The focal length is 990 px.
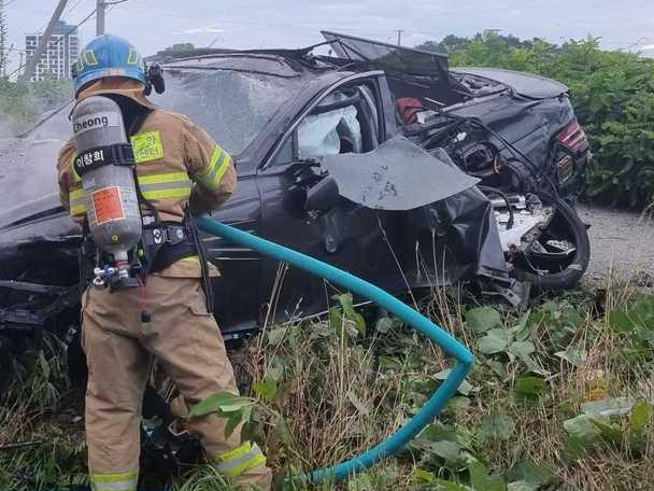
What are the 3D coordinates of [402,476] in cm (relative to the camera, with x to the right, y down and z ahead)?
(25, 78, 344)

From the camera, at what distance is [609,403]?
3794mm

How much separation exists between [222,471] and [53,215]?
125 centimetres

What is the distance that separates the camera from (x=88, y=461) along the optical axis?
11.3 ft

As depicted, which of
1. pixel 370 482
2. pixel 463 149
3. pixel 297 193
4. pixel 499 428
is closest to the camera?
pixel 370 482

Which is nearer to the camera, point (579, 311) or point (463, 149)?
point (579, 311)

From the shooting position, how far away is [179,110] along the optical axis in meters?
5.11

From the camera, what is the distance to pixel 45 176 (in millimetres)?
4245

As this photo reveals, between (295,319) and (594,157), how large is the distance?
8586mm

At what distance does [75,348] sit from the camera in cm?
384

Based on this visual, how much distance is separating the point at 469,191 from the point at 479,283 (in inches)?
21.2

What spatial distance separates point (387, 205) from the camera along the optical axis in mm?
4651

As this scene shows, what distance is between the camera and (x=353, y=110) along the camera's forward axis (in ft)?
17.7

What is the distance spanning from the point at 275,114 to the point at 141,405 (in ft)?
6.10

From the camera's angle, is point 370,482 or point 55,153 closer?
point 370,482

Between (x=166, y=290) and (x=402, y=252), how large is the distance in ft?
7.01

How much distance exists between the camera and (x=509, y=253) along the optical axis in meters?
6.55

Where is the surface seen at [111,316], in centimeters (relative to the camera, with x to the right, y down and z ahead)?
(-75, 25, 338)

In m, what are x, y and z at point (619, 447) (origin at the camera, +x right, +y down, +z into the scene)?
(0.98, 0.69, 3.61)

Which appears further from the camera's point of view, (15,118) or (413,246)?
(15,118)

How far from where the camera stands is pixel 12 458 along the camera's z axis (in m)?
3.63

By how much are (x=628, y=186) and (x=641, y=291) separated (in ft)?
21.4

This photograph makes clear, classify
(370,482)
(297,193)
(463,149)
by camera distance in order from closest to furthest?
(370,482) → (297,193) → (463,149)
